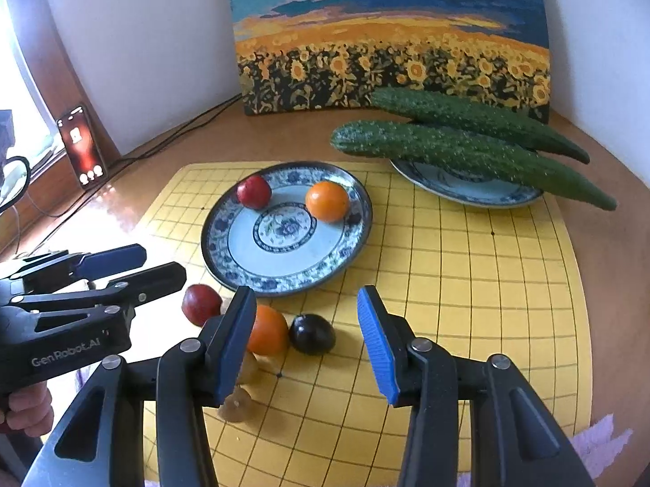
Depth reading at the plum in cm? A rough figure will do.
15 centimeters

check: width of the plum < 6.6 centimeters?
Yes

Need depth of the desk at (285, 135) from the camera. In cm, please. A rough figure will do.
36 centimeters

Give me the range from the camera to the sunflower painting. In cm, please. A rough figure will do.
30 centimeters

